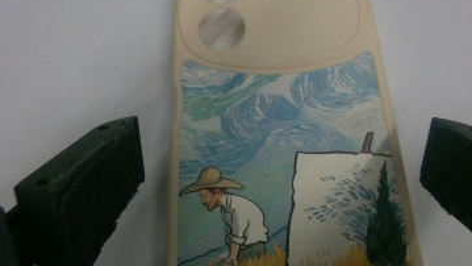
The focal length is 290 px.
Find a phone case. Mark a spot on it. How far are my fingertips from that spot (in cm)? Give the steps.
Where the fingertips would meet: pixel (280, 127), depth ≈ 11.4 cm
Phone case: pixel (288, 186), depth ≈ 9.5 cm
Forward = object depth − fingertip depth = 9.5 − 11.4 = -1.9 cm
Right of the fingertips ≈ 0.1 cm
Down from the fingertips ≈ 1.9 cm
Straight-line distance = √(forward² + right² + down²) = √((-1.9)² + 0.1² + 1.9²) = 2.7 cm
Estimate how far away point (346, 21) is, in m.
0.116
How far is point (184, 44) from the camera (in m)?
0.112
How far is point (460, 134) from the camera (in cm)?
7.2
